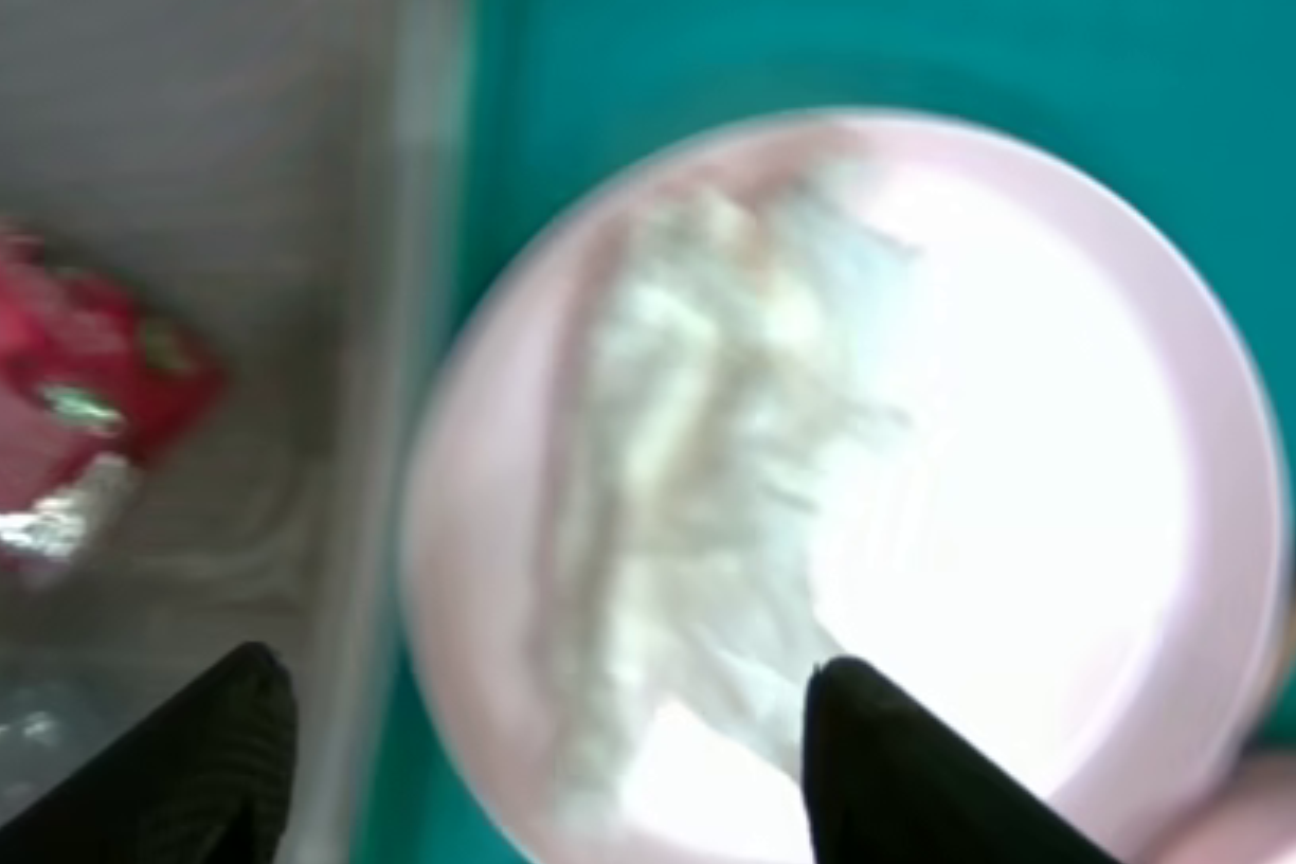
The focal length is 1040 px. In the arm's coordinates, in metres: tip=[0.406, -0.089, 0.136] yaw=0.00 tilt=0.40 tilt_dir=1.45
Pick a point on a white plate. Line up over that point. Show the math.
White plate: at (1056, 586)
Going straight down, the gripper lands at: (520, 454)
Gap right in the image: about 0.125 m
Gap up in the image: about -0.031 m
Image right, in the arm's axes = (cos(yaw), sin(yaw)) = (cos(0.00), sin(0.00)) = (1.000, 0.000)
Image up, in the arm's axes = (-sin(yaw), cos(yaw)) = (0.000, 1.000)
Move = gap right * image right + gap up * image up = 0.125 * (1.000, 0.000) + (-0.031) * (0.000, 1.000) = (0.125, -0.031) m
New position = tip + move = (0.406, -0.089) + (0.125, -0.031) = (0.531, -0.120) m
Distance to move = sqrt(0.125^2 + (-0.031)^2) = 0.129 m
Lined up to begin with (within 0.02 m)? 0.129 >= 0.02, so no
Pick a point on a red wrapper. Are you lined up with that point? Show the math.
Red wrapper: at (14, 366)
Going straight down, the gripper lands at: (520, 454)
Gap right in the image: about -0.097 m
Gap up in the image: about 0.020 m
Image right, in the arm's axes = (cos(yaw), sin(yaw)) = (cos(0.00), sin(0.00)) = (1.000, 0.000)
Image up, in the arm's axes = (-sin(yaw), cos(yaw)) = (0.000, 1.000)
Move = gap right * image right + gap up * image up = -0.097 * (1.000, 0.000) + 0.020 * (0.000, 1.000) = (-0.097, 0.020) m
New position = tip + move = (0.406, -0.089) + (-0.097, 0.020) = (0.309, -0.069) m
Distance to move = sqrt((-0.097)^2 + 0.020^2) = 0.099 m
Lined up (within 0.02 m)? 0.099 >= 0.02, so no
